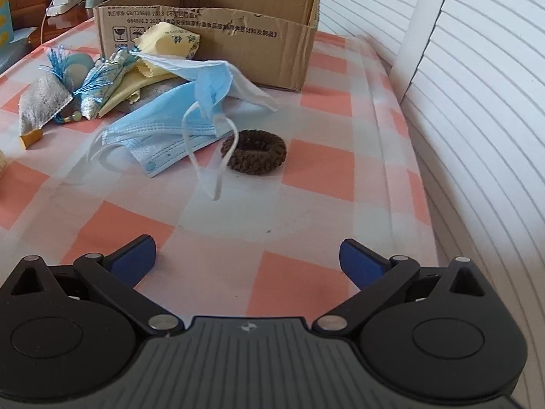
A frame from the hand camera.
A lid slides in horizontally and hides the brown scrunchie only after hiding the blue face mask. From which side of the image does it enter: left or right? left
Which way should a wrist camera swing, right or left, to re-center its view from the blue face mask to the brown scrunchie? right
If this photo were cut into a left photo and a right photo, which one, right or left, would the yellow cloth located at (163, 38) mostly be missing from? right
